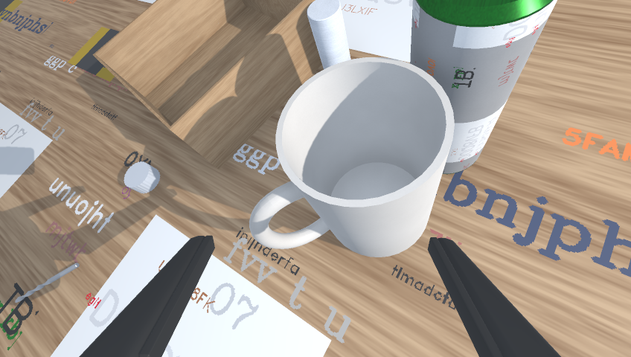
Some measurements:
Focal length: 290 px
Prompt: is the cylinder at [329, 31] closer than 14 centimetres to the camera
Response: no

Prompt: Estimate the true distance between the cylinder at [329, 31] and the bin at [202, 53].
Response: I'd say 186 millimetres.

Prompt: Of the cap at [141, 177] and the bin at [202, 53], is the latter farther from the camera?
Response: yes

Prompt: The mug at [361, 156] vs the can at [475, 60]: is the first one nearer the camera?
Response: no

